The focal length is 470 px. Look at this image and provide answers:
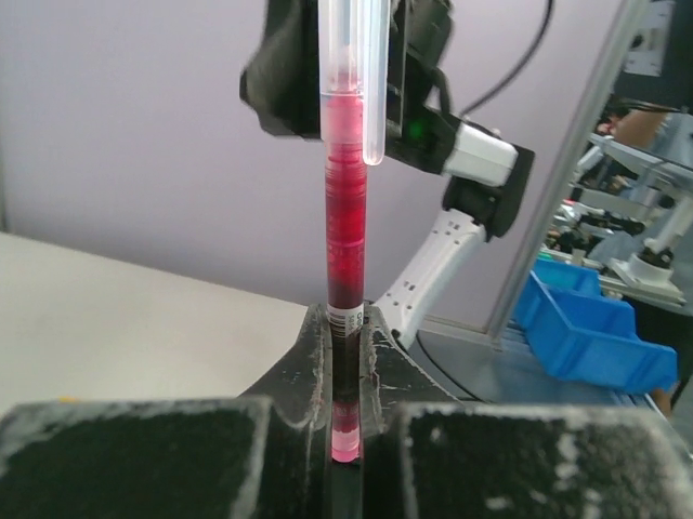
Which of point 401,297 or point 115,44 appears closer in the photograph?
point 401,297

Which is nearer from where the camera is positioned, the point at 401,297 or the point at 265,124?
the point at 265,124

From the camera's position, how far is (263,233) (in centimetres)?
90.4

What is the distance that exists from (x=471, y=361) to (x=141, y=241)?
0.685 metres

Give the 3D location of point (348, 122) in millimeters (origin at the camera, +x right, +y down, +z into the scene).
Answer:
(0, -29, 99)

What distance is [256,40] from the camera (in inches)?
30.00

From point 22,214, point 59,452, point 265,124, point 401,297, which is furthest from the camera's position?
point 22,214

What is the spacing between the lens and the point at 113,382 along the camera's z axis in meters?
0.625

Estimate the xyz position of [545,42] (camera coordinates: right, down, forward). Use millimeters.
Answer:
(313, -341, 722)

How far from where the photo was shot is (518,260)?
2.845 ft

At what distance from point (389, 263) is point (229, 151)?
364mm

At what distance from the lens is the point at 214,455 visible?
3.2 cm

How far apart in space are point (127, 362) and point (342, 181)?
660 millimetres

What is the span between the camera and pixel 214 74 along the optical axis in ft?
2.592

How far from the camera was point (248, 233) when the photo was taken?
907 millimetres

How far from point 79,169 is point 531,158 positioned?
801 millimetres

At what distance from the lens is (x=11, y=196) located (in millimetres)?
924

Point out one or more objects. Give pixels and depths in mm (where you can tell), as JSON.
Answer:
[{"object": "pink-red pen", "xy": [345, 217], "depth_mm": 109}, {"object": "clear cap", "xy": [357, 77]}]
